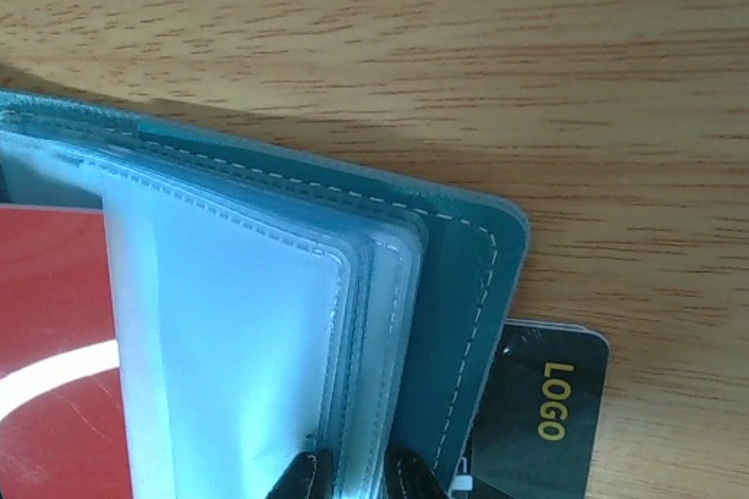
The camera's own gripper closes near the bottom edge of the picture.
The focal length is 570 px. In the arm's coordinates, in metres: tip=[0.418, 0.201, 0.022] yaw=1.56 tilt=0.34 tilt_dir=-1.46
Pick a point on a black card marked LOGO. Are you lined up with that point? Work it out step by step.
Black card marked LOGO: at (543, 436)
Where the gripper would land: (358, 475)
Gap right in the image ≈ 0.028 m
Gap up in the image ≈ 0.010 m
Image right, in the arm's axes = (cos(yaw), sin(yaw)) = (cos(1.56), sin(1.56)) = (0.011, 1.000)
Image up, in the arm's axes = (-sin(yaw), cos(yaw)) = (-1.000, 0.011)
Move = gap right × image right + gap up × image up = 0.028 × (0.011, 1.000) + 0.010 × (-1.000, 0.011) = (-0.010, 0.028) m
Target = tip + move = (0.418, 0.201) + (-0.010, 0.028) = (0.408, 0.229) m
Length of the move = √((-0.010)² + 0.028²) = 0.030 m
Lined up (within 0.02 m)? 0.030 ≥ 0.02, so no
